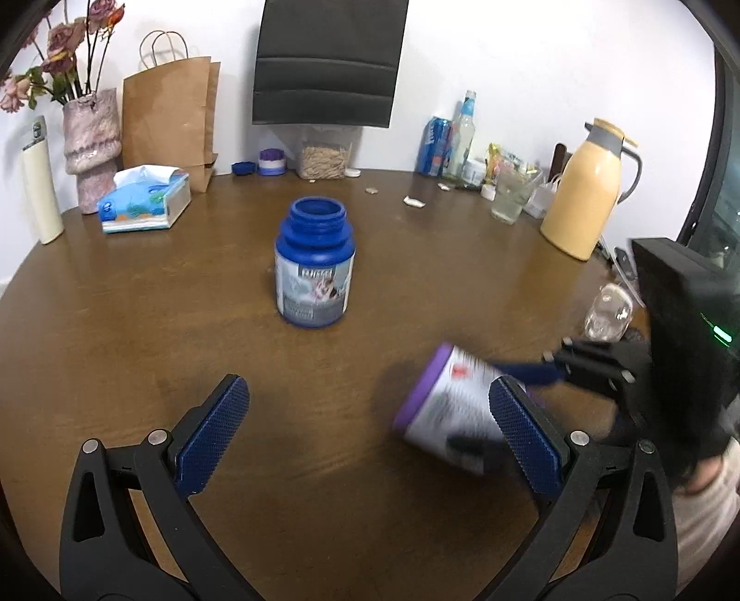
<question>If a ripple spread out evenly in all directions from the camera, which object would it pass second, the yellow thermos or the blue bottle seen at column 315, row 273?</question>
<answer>the yellow thermos</answer>
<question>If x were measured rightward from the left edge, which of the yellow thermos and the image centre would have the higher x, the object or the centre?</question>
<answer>the object</answer>
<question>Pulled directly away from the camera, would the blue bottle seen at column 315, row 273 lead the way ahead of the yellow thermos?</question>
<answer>no</answer>
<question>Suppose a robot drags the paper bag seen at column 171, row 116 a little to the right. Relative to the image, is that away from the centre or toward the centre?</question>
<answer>toward the centre</answer>
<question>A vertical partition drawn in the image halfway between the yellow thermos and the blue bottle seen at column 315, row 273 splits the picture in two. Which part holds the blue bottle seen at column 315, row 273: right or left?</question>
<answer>left</answer>
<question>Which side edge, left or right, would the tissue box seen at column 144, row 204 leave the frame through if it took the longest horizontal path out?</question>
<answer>right</answer>
